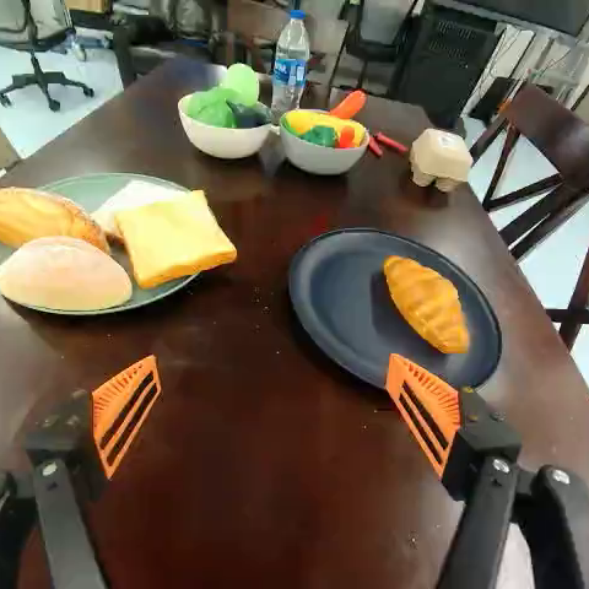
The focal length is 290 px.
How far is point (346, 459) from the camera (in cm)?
24.6
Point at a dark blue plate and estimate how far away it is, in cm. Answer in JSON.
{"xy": [347, 333], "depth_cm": 32.3}
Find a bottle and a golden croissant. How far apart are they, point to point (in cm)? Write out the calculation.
Bottle: at (288, 63), depth ≈ 54.4 cm
Golden croissant: at (427, 306), depth ≈ 32.6 cm
Gap in the image plane ≈ 47.8 cm
Depth gap = 54.4 - 32.6 = 21.8 cm
Straight-line distance = √(gap in the image plane² + depth gap²) = √(47.8² + 21.8²) = 52.5 cm
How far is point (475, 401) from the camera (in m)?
0.13
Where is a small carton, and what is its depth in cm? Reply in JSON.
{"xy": [442, 158], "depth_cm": 53.8}
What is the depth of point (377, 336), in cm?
32.6
